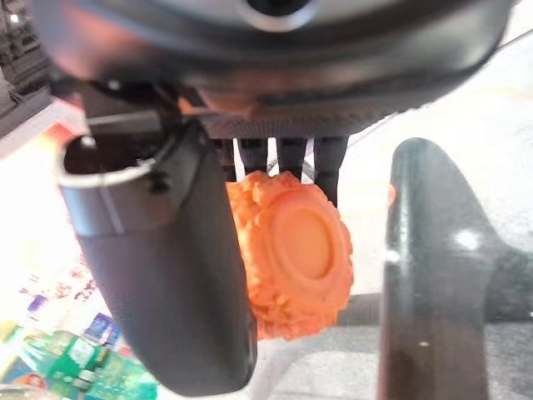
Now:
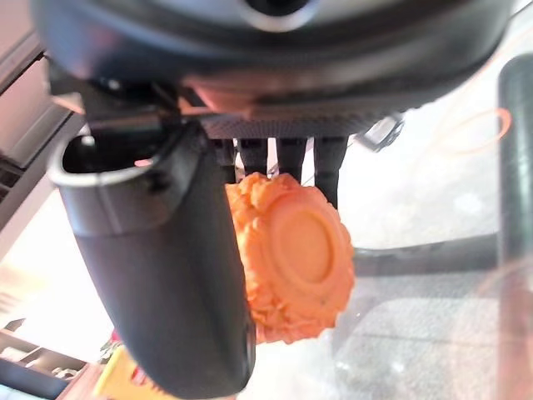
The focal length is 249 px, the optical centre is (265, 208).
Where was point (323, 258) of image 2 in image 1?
moved
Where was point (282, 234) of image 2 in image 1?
moved
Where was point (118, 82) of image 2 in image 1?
on the gripper
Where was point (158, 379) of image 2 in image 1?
on the gripper
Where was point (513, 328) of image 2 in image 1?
out of view
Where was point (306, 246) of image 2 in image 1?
moved
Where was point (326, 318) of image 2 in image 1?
moved
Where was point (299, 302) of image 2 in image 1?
moved
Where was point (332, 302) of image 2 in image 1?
moved
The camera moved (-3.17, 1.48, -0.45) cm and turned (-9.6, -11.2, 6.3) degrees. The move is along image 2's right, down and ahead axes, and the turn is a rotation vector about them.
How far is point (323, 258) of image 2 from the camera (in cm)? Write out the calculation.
In image 1: it moved, so can't triangulate
Estimated depth ≈ 11.3 cm
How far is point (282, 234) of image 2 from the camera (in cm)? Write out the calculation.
In image 1: it moved, so can't triangulate
Estimated depth ≈ 10.6 cm
